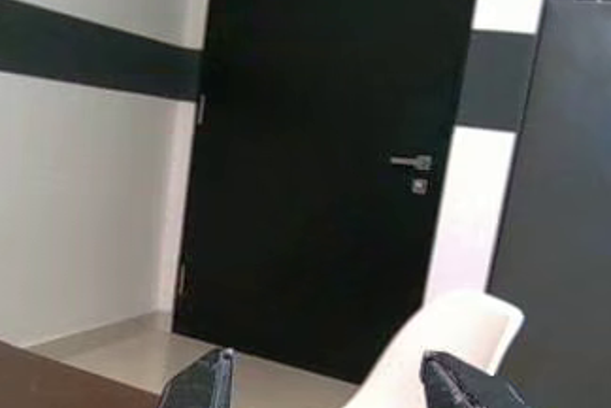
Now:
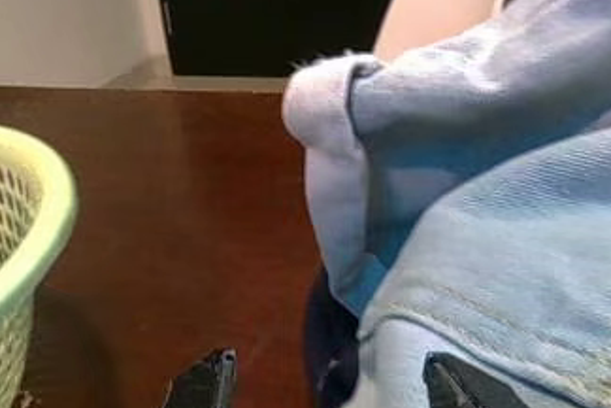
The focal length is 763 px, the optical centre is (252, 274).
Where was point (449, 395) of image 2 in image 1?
on the gripper
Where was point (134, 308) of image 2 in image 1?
out of view
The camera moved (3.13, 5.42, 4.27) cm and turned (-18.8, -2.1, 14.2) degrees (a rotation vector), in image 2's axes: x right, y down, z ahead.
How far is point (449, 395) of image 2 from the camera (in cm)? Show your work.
In image 1: it moves with the camera, so can't triangulate
Depth ≈ 10.0 cm
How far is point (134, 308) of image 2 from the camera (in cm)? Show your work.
In image 1: out of view, so can't triangulate
Depth ≈ 35.1 cm
